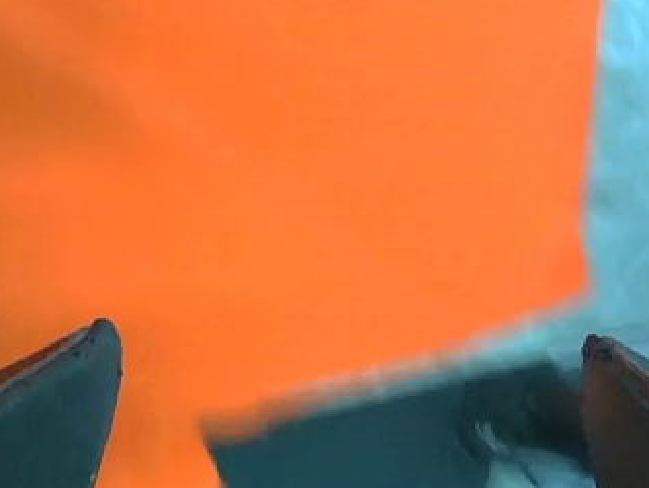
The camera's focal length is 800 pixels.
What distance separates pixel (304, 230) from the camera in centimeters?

42.8

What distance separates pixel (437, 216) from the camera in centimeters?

50.2

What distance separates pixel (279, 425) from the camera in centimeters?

44.1

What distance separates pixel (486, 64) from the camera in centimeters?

50.8

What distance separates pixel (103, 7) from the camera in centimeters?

32.9

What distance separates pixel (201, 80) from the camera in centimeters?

36.6

